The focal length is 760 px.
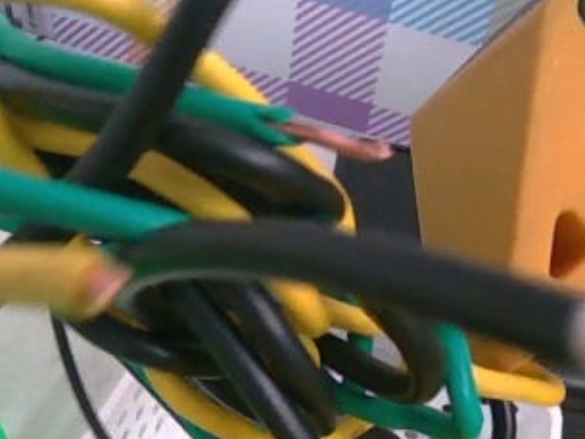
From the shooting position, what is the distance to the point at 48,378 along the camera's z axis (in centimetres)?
45.8

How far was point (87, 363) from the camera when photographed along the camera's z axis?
1.539 feet

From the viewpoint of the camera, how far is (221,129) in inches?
2.90

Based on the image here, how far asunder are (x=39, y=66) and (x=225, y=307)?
32 millimetres

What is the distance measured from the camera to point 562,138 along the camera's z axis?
0.235ft

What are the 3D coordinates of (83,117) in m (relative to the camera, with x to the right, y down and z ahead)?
(-0.020, -0.010, 0.076)

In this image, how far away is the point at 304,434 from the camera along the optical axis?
0.071 metres

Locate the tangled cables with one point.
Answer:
[137, 229]

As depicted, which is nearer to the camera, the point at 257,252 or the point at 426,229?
the point at 257,252

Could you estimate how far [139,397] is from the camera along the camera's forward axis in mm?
375

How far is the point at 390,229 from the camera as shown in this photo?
49.0 centimetres

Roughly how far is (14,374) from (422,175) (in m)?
0.420

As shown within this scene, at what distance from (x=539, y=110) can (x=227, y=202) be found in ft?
0.104

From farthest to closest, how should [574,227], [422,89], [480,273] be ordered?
[422,89]
[574,227]
[480,273]

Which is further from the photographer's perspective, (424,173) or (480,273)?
(424,173)

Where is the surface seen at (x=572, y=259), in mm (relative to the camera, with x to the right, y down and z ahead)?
(28, 4, 74)

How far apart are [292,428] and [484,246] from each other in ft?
0.088

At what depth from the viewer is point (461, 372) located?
0.263 ft
